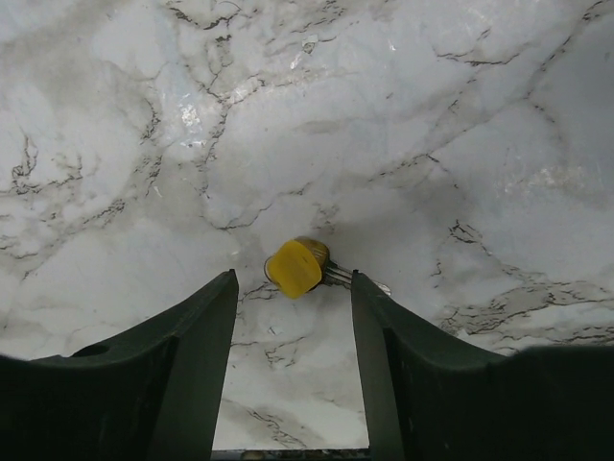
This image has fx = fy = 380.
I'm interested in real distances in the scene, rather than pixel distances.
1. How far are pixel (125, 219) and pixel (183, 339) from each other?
5.5 inches.
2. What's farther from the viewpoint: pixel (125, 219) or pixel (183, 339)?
Pixel (125, 219).
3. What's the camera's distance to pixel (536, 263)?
6.4 inches.
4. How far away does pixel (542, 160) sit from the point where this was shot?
5.8 inches.
